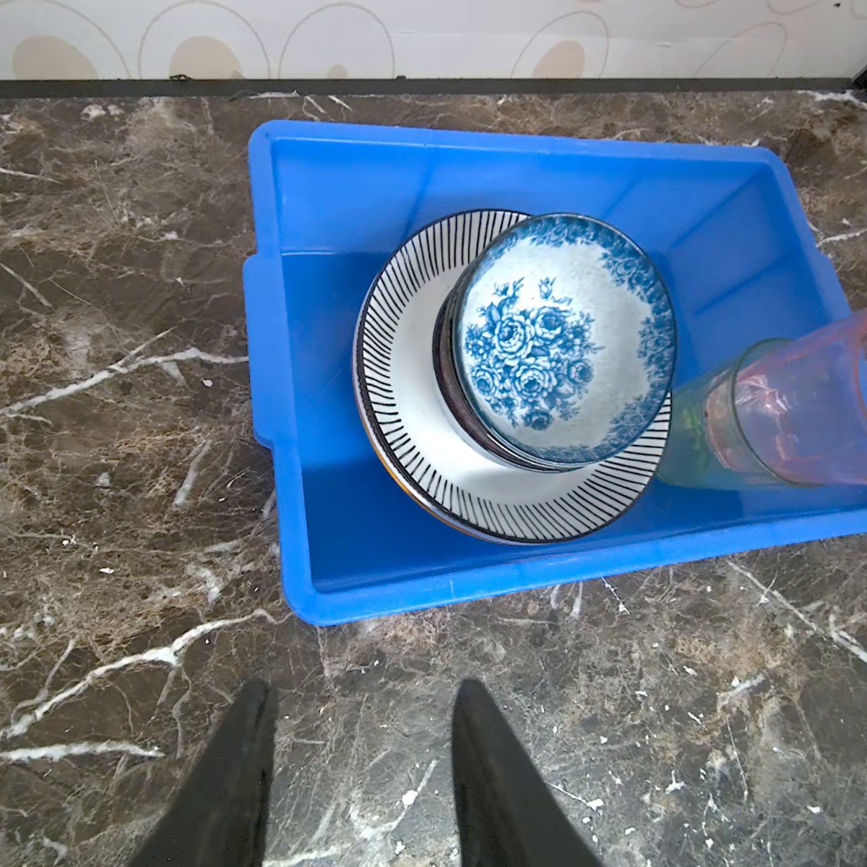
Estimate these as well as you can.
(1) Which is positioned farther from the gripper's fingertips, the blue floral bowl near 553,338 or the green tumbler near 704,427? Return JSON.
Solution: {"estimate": "green tumbler"}
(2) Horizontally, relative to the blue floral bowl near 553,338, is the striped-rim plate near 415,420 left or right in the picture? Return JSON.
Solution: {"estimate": "left"}
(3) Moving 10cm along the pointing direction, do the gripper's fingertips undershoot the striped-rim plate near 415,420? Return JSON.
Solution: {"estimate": true}
